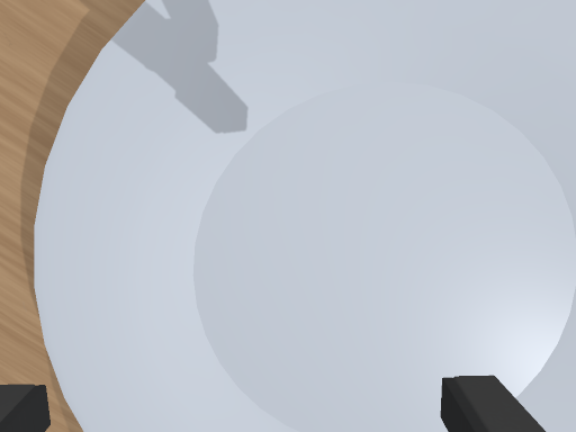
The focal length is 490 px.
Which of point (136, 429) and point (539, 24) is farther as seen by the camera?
point (136, 429)

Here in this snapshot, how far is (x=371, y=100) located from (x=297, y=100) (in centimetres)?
2.8

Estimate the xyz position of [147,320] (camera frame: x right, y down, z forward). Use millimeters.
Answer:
(-56, 42, 195)

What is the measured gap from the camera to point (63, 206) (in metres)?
0.178

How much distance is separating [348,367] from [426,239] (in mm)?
62

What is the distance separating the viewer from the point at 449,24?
0.171 m

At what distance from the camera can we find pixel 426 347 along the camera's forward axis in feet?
0.654

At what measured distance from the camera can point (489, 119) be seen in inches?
7.17

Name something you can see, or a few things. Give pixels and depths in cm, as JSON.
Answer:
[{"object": "plate", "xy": [314, 216], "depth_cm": 19.1}]

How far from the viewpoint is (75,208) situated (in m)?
0.179

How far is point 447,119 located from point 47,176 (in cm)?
14.7

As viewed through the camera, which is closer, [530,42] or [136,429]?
[530,42]

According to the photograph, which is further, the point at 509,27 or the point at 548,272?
the point at 548,272

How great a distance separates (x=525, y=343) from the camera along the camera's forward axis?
7.78 inches

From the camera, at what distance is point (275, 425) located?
0.680 feet

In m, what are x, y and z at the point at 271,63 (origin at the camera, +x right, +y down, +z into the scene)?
(-0.006, -0.055, 0.176)

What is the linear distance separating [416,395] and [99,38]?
0.190 metres

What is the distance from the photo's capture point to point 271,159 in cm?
18.8
